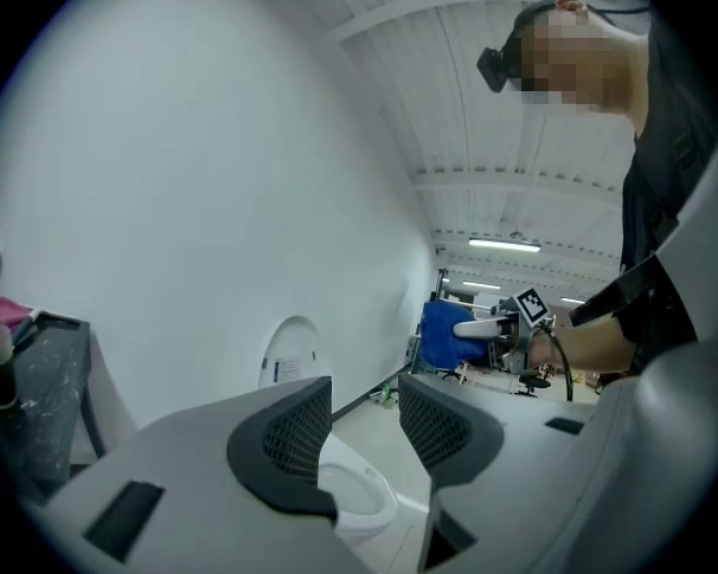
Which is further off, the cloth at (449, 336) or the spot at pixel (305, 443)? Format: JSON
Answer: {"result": "cloth at (449, 336)"}
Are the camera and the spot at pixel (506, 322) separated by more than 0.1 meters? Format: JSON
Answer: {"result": true}
